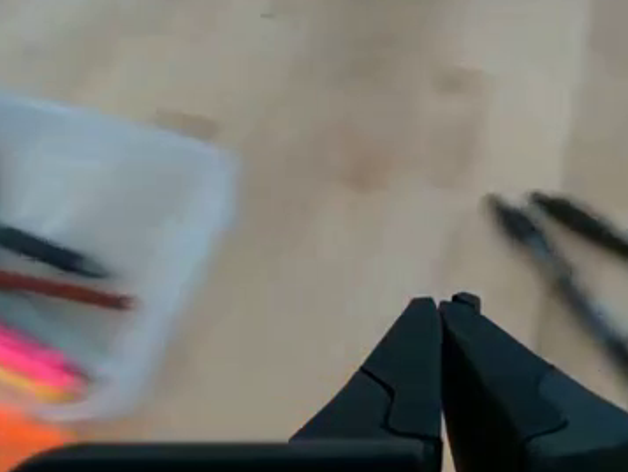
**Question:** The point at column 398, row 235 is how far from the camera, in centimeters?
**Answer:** 28.8 centimeters.

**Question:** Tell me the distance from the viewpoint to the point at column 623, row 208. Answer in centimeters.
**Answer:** 28.5 centimeters.

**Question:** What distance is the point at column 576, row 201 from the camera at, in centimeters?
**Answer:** 28.9 centimeters.

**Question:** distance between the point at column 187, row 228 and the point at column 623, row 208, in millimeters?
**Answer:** 226 millimeters.

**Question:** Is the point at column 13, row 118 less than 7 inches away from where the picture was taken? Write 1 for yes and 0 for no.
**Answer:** 0

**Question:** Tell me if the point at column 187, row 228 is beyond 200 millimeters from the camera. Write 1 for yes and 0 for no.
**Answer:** 1

